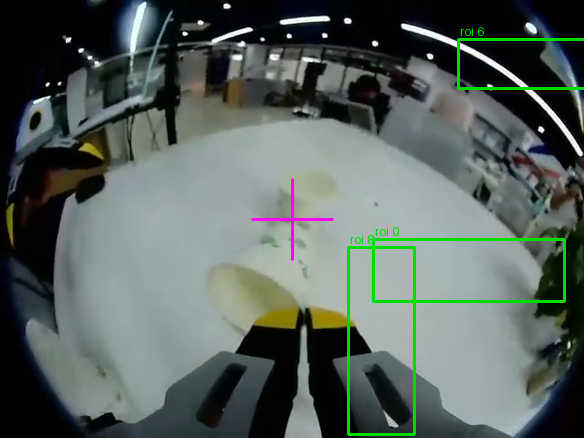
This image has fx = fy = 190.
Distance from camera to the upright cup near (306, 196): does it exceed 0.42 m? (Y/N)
N.
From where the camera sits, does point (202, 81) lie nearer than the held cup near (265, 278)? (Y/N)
N.
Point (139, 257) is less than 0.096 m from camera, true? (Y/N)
N.
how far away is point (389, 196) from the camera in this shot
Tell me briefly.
The range from the camera to point (389, 196) is 0.403 m.
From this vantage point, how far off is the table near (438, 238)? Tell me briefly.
In camera coordinates, the table near (438, 238) has a depth of 0.325 m.
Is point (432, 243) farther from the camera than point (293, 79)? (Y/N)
N.
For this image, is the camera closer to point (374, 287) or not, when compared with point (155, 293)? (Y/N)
N.
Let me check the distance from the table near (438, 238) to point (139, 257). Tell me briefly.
Measured in 3D, the distance from the table near (438, 238) to point (139, 257) is 0.511 m.
